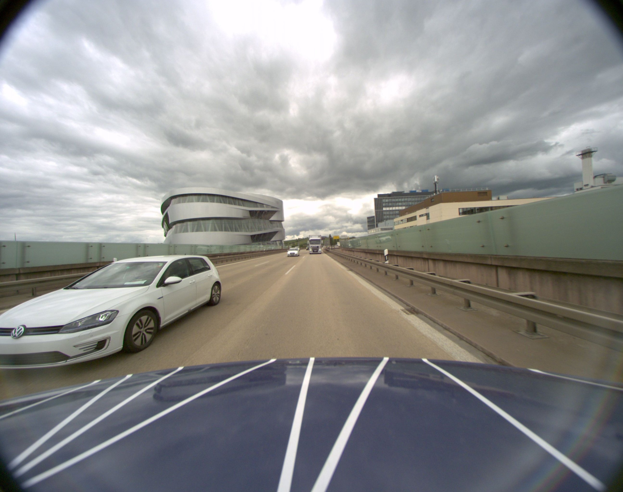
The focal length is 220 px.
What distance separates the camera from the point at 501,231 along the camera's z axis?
473cm

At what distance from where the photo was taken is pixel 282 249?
2802 inches

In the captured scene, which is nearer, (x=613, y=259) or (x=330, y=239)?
(x=613, y=259)

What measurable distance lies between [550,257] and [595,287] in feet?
2.80

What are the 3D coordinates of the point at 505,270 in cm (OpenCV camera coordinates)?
(401, 47, 455)

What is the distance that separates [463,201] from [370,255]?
66705 mm

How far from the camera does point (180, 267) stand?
4869mm

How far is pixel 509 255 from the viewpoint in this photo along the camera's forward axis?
15.3 ft

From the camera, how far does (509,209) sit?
2841 inches

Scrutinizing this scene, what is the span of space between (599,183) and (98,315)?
128859mm

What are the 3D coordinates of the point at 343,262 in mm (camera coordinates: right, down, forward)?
(2804, 1271, 20219)

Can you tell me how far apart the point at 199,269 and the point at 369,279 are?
7.01m

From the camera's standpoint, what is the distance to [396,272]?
7483 mm

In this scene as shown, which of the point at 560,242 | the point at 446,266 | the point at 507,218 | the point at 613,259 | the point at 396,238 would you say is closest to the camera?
the point at 613,259

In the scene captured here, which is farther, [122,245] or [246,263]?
[246,263]

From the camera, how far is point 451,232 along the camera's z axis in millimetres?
6550

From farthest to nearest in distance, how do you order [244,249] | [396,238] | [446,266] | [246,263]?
[244,249], [246,263], [396,238], [446,266]

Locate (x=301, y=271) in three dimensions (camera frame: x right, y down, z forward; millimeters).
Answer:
(-746, 1541, 14689)

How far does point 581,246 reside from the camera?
3366mm

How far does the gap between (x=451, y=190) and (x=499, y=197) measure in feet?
57.2

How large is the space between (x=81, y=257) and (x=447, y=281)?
15.7m

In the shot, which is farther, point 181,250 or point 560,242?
point 181,250

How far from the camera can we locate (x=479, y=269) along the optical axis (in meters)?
5.27
